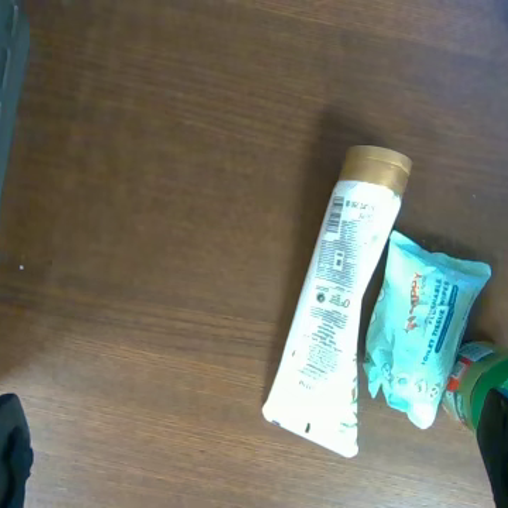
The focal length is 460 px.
**Question:** How far ahead of the fingertips, in the direction they point, is the white tan-capped plastic tube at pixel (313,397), in cm?
**Answer:** 17.6 centimetres

**Question:** For the white tan-capped plastic tube, what's the left/right correction for the gripper, in cm?
**Answer:** Right: 4.1 centimetres

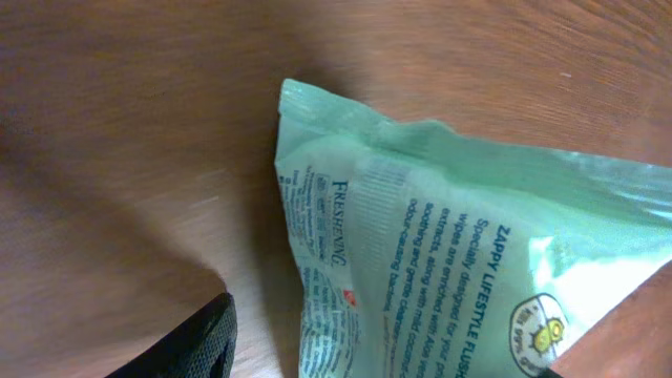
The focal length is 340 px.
**Question:** For the green wipes packet, what's the left/right correction for the gripper, in cm?
**Answer:** Right: 2.4 centimetres

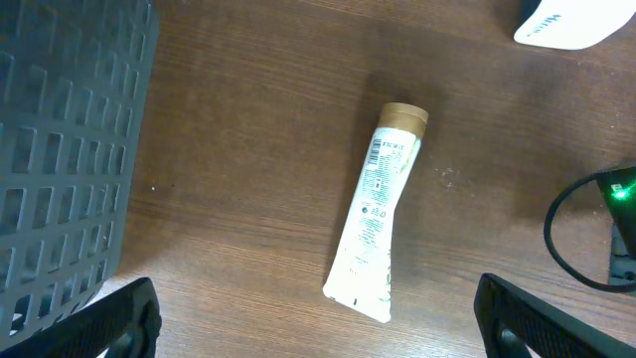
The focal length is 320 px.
**Question:** For the white tan-capped plastic tube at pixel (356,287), what's the left/right correction for the gripper, in cm?
**Answer:** Right: 3.8 centimetres

